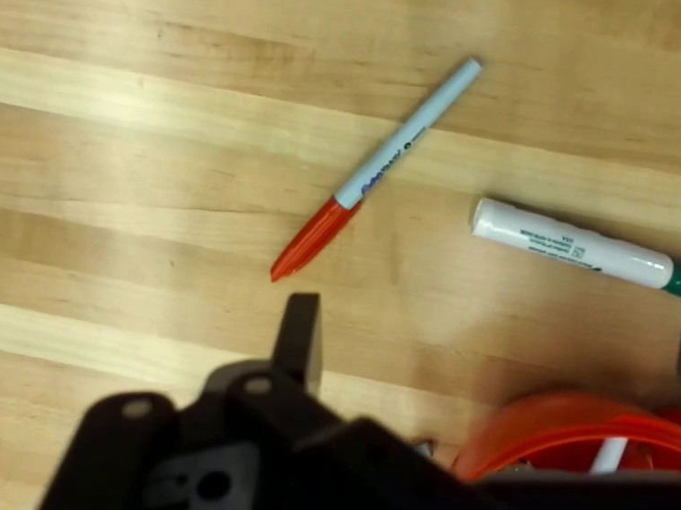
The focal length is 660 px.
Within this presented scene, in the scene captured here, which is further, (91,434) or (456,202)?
(456,202)

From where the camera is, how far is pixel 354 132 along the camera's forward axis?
314 mm

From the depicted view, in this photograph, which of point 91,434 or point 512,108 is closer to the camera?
point 91,434

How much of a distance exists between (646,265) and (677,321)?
0.126ft

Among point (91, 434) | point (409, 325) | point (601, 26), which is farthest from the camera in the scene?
point (409, 325)

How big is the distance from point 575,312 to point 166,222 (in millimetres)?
208

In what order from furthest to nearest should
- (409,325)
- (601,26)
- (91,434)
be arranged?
1. (409,325)
2. (601,26)
3. (91,434)

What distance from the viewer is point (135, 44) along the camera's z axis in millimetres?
319

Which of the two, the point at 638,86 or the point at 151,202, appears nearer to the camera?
the point at 638,86

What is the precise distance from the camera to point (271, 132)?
319mm

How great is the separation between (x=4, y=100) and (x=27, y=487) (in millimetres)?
212

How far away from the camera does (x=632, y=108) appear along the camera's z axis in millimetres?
293

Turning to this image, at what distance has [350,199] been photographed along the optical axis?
31.0 centimetres

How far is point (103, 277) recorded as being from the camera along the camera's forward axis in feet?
1.14

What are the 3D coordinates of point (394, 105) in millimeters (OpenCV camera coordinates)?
(25, -70, 308)

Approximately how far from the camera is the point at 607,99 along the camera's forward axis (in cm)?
29.4

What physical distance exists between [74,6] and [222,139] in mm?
91

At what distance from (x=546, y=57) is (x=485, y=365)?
0.15m

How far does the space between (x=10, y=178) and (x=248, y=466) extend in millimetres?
284

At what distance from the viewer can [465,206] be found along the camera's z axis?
314 mm

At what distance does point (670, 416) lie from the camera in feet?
1.04

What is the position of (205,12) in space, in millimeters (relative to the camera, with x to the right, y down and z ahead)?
(-62, -113, 311)

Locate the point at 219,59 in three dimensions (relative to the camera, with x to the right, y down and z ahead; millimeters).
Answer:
(-57, -93, 315)
